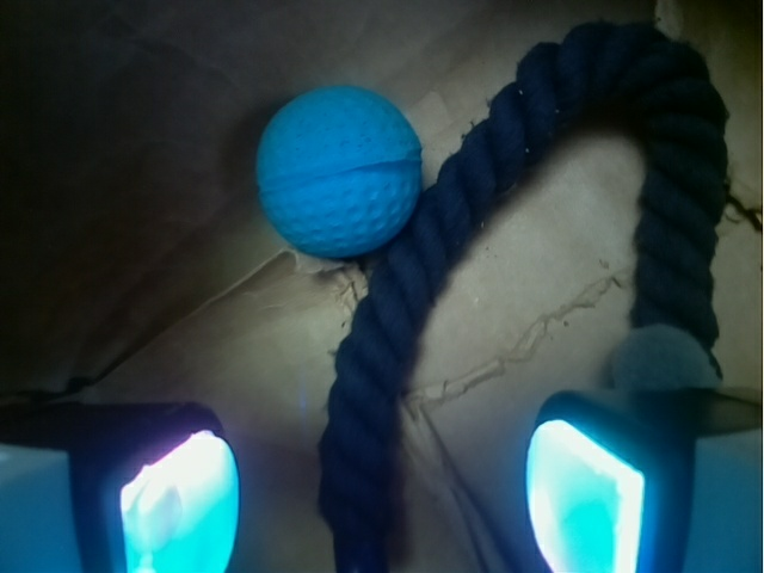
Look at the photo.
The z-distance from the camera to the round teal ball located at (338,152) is 8 cm.
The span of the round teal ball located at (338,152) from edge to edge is 4 cm.
